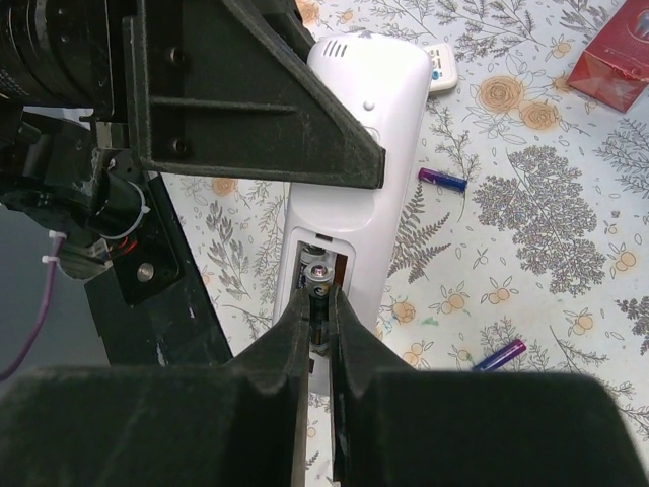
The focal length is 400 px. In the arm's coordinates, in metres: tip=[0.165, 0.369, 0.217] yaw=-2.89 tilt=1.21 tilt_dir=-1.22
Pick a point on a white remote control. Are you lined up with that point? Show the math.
White remote control: at (444, 66)
Spot straight below the gripper: (321, 299)
Offset right in the image ≈ 0.068 m
Offset up in the image ≈ 0.245 m
Image right, in the arm's axes = (cos(yaw), sin(yaw)) = (cos(-2.89), sin(-2.89)) = (-0.969, -0.249)
Image up, in the arm's axes = (-sin(yaw), cos(yaw)) = (0.249, -0.969)
Move = offset right * image right + offset up * image up = 0.068 * (-0.969, -0.249) + 0.245 * (0.249, -0.969) = (-0.005, -0.254) m
New position = tip + move = (0.165, 0.369) + (-0.005, -0.254) = (0.160, 0.115) m
Length of the move = sqrt((-0.005)^2 + (-0.254)^2) = 0.254 m
Lined up (within 0.02 m)? 0.254 >= 0.02, so no
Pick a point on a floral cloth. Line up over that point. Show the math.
Floral cloth: at (534, 258)
Spot straight below the gripper: (321, 299)
Offset right in the image ≈ 0.123 m
Offset up in the image ≈ 0.064 m
Image right, in the arm's axes = (cos(yaw), sin(yaw)) = (cos(-2.89), sin(-2.89)) = (-0.969, -0.249)
Image up, in the arm's axes = (-sin(yaw), cos(yaw)) = (0.249, -0.969)
Move = offset right * image right + offset up * image up = 0.123 * (-0.969, -0.249) + 0.064 * (0.249, -0.969) = (-0.103, -0.093) m
New position = tip + move = (0.165, 0.369) + (-0.103, -0.093) = (0.062, 0.276) m
Length of the move = sqrt((-0.103)^2 + (-0.093)^2) = 0.139 m
Lined up already (within 0.02 m)? 0.139 >= 0.02, so no
